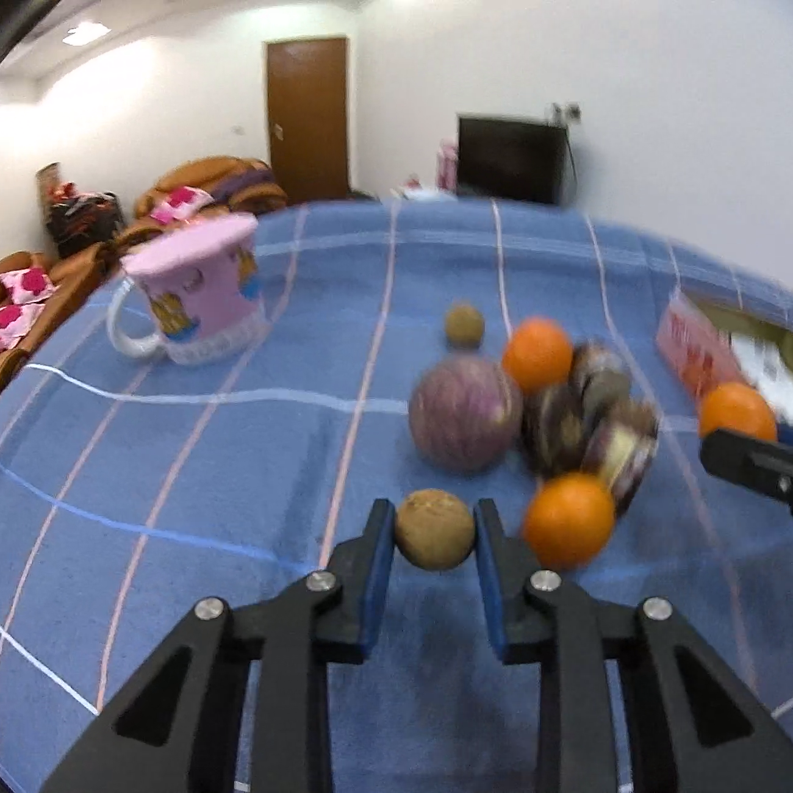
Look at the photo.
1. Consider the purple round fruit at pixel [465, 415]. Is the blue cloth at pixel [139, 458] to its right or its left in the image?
Left
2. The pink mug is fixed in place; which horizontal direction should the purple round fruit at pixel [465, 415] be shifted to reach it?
Left
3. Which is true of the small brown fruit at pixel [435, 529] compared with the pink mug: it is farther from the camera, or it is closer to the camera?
Closer
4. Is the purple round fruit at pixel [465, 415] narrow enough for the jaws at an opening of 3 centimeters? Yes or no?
No
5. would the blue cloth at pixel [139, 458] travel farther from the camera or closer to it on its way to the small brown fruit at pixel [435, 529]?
Closer
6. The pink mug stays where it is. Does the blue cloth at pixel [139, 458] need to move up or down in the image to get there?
Up
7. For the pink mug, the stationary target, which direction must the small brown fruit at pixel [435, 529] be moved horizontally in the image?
Left
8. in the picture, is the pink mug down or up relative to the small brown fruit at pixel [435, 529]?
Up
